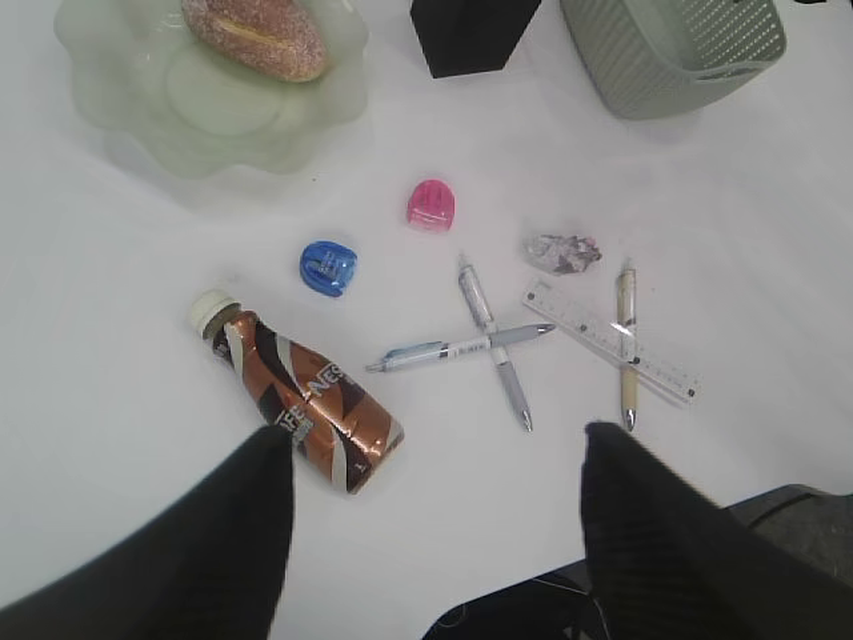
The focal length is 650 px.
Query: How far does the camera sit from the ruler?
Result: around 0.544 metres
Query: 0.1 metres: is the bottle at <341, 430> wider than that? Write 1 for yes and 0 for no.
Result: 0
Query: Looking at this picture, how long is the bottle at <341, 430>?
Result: around 0.163 metres
